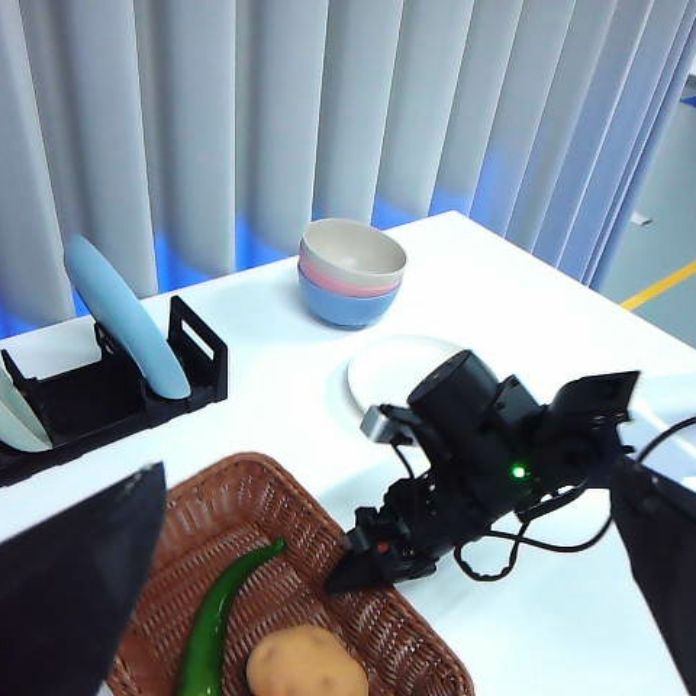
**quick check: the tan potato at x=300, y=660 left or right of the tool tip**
Pretty sure it's left.

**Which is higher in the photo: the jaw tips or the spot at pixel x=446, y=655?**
In the photo, the jaw tips appear higher than the spot at pixel x=446, y=655.

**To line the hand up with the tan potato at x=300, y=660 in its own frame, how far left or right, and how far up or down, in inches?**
It's 2.5 inches left and 11.8 inches down in the gripper's frame.

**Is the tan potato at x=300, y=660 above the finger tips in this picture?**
No.

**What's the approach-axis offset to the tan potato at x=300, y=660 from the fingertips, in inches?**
Close to 9.7 inches.

